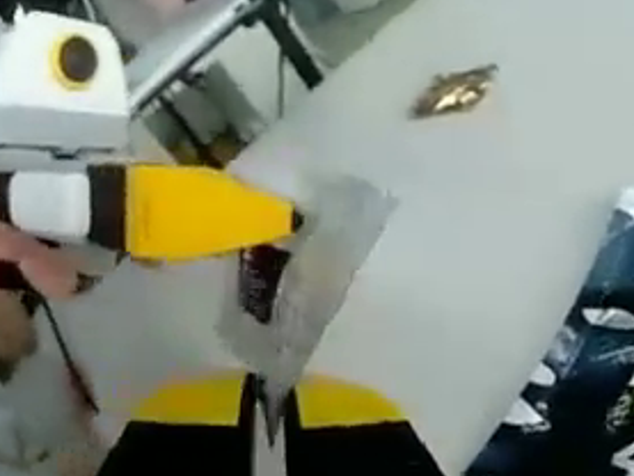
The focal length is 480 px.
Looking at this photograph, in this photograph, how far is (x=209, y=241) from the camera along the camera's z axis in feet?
0.421

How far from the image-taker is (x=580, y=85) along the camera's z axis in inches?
10.88

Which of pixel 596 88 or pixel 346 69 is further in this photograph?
pixel 346 69

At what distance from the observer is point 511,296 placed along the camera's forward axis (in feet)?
0.679

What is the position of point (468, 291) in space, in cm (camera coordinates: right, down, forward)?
(7.2, 2.7, 22.4)

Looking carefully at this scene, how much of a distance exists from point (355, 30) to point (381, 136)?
3114 mm

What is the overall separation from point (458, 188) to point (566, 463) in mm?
178

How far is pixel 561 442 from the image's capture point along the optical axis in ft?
0.473

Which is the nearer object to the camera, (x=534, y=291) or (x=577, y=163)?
(x=534, y=291)

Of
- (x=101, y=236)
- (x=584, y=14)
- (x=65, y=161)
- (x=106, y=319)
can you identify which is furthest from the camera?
(x=106, y=319)

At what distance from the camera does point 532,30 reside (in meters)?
0.362

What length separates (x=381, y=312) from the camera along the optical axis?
0.806ft

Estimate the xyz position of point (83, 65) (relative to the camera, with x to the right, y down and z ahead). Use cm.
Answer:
(-10.4, -7.5, 18.9)

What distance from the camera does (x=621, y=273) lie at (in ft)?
0.572

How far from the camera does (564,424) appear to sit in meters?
0.148

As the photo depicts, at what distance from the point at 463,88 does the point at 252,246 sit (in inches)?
11.20

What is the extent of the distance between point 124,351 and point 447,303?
248mm

